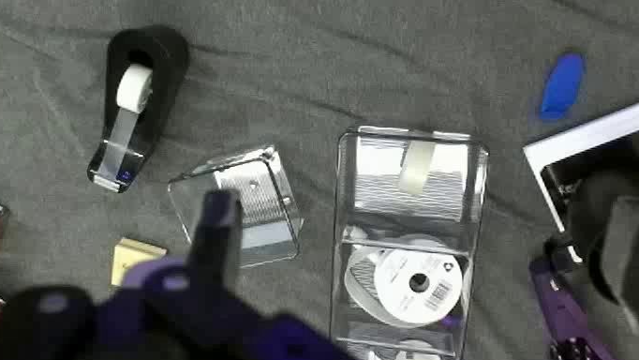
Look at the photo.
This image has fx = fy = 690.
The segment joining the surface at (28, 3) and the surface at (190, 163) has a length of 22.3 cm.
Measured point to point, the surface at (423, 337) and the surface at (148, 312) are 63.1 cm apart.
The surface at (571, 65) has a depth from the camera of 59.5 cm.
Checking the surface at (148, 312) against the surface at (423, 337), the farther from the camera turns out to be the surface at (423, 337).
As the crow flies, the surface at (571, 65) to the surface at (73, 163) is 50.5 cm.
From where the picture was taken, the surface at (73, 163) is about 72.9 cm away.
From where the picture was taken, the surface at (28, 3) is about 66.1 cm away.
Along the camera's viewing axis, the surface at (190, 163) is 70.4 cm out.
